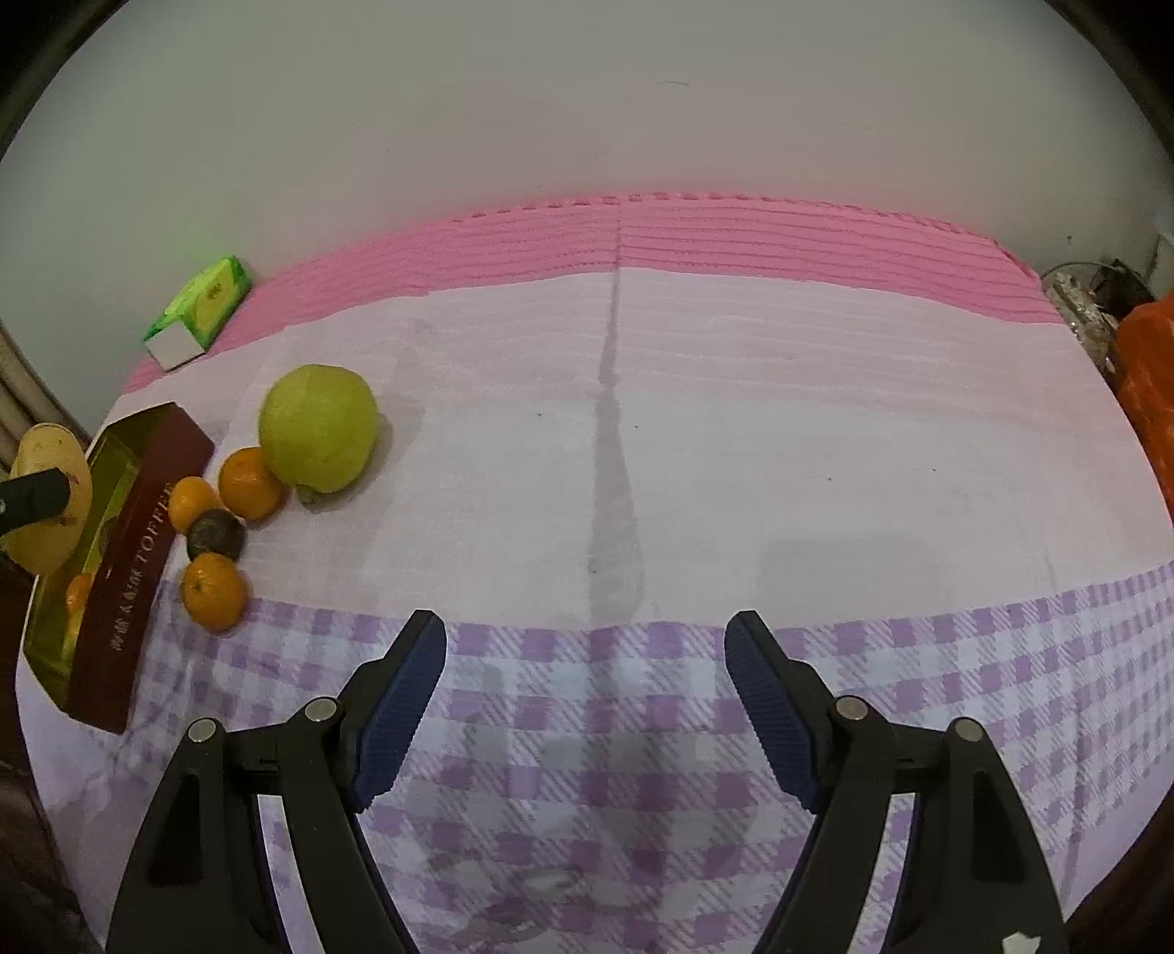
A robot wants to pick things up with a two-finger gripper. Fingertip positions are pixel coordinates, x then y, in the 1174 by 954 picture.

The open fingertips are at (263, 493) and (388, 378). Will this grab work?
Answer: Yes

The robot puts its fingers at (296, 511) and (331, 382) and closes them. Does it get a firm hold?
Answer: Yes

